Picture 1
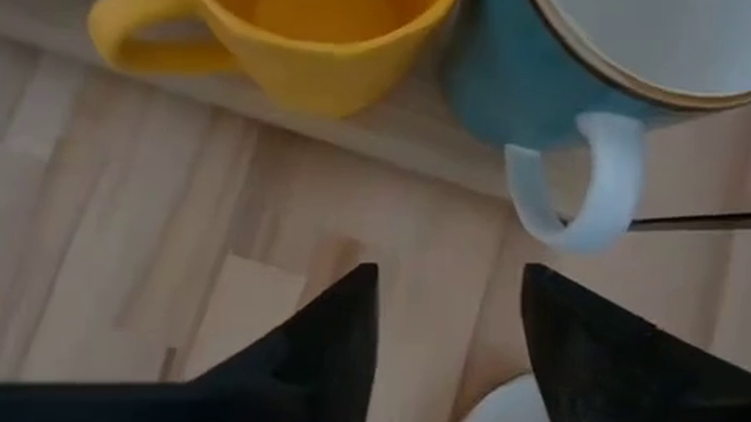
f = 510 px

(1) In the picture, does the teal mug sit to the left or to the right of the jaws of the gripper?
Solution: right
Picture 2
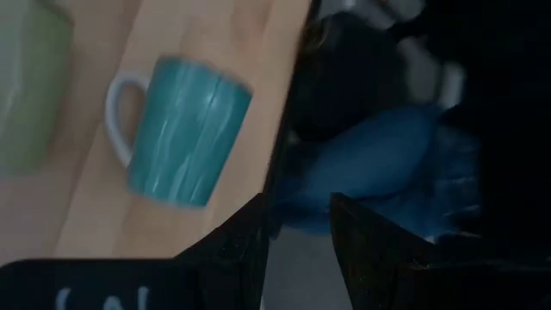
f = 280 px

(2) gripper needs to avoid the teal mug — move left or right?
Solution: right
